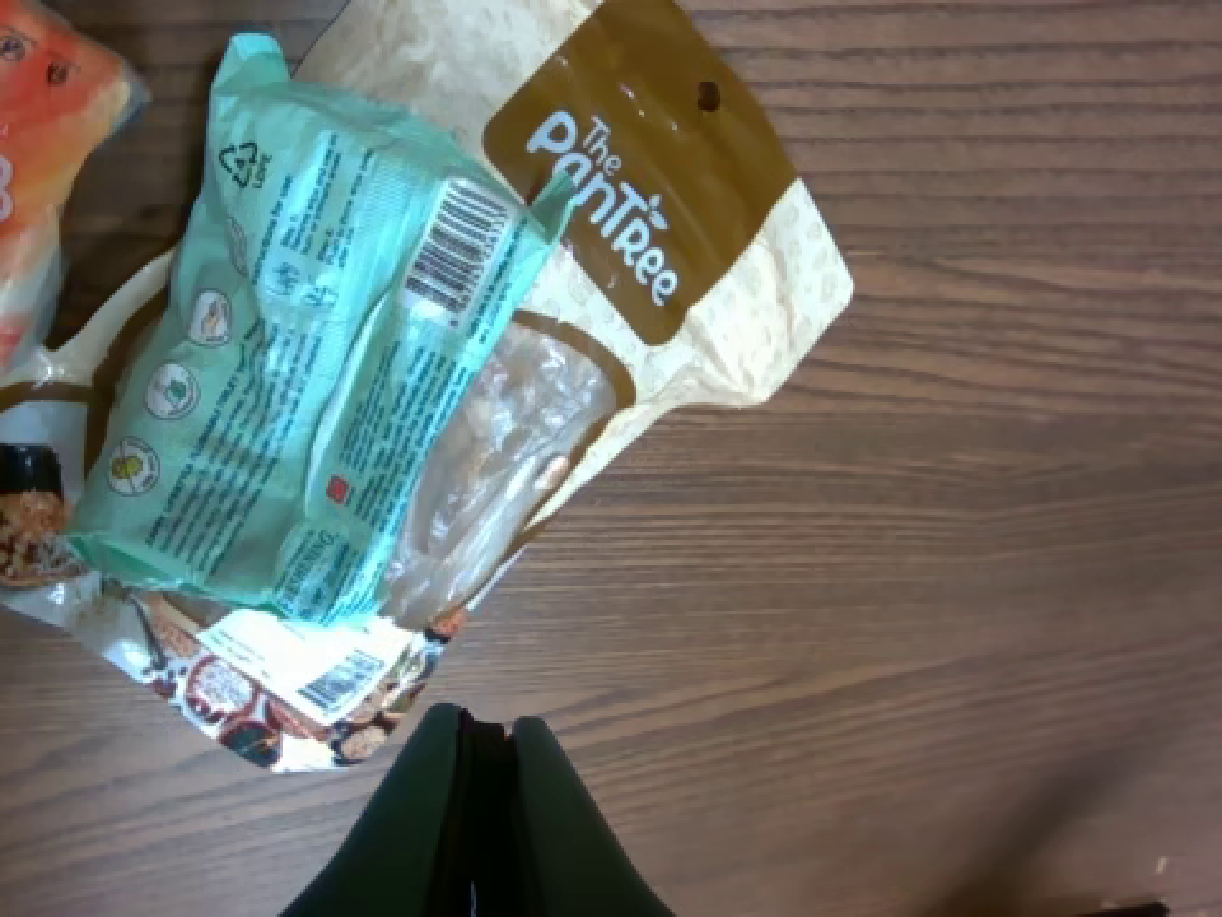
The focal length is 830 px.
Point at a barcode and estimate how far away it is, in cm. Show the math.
Position in the image: (469, 225)
Opposite edges: (435, 302), (483, 192)
Size in pixels = sqrt((483 - 435)^2 + (302 - 192)^2) = 120 px
True size ≈ 2.4 cm
Depth = focal length * true size / size in pixels = 830 * 2.4 / 120 = 16.6 cm
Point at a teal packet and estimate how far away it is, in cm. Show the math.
Position in the image: (362, 253)
Opposite edges: (176, 590), (407, 114)
Size in pixels = sqrt((407 - 176)^2 + (590 - 114)^2) = 529 px
True size ≈ 11.5 cm
Depth = focal length * true size / size in pixels = 830 * 11.5 / 529 = 18.0 cm
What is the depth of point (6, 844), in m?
0.273
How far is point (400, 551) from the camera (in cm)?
22.1
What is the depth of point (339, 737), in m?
0.245
